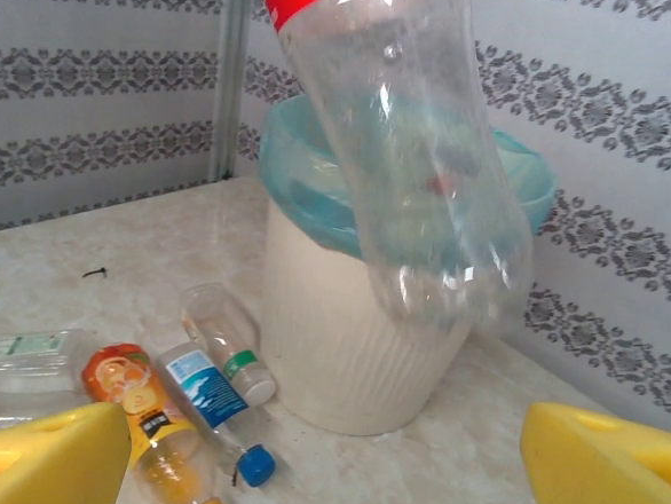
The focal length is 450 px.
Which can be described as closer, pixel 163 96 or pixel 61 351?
pixel 61 351

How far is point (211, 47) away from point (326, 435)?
0.717 m

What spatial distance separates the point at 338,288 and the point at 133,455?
22.1 cm

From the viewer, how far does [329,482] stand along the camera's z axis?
1.434ft

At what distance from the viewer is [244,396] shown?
1.503 ft

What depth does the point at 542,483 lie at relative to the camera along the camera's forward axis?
88mm

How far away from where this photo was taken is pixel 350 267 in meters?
0.352

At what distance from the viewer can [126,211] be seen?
2.483 ft

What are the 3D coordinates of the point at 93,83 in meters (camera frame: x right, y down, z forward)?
(-0.390, -0.272, 0.710)

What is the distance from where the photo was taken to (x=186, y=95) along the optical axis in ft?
2.784

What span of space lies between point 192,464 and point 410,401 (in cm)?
22.4

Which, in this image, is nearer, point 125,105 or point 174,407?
point 174,407

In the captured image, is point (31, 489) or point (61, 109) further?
point (61, 109)

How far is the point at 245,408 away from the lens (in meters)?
0.424

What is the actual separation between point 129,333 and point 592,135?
0.607m

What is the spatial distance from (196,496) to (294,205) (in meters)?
0.248

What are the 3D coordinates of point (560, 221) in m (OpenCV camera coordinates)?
(0.295, -0.040, 0.596)

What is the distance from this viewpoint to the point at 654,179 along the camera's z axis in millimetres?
518

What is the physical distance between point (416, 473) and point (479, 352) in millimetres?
236

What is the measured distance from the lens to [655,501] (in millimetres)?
59

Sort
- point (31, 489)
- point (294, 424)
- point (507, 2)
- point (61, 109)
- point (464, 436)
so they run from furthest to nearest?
point (61, 109), point (507, 2), point (464, 436), point (294, 424), point (31, 489)

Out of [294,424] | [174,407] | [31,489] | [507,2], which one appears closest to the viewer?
[31,489]

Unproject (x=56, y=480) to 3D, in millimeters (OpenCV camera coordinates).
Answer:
(-44, 36, 69)
